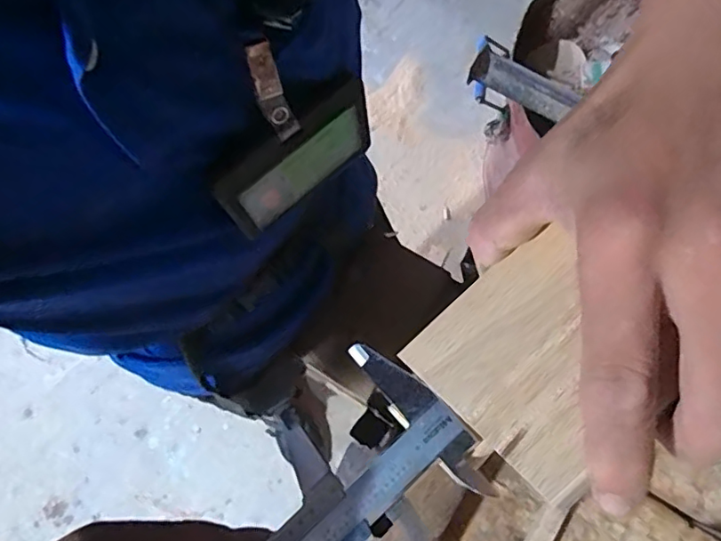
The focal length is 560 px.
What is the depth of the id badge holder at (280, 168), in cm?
32.5
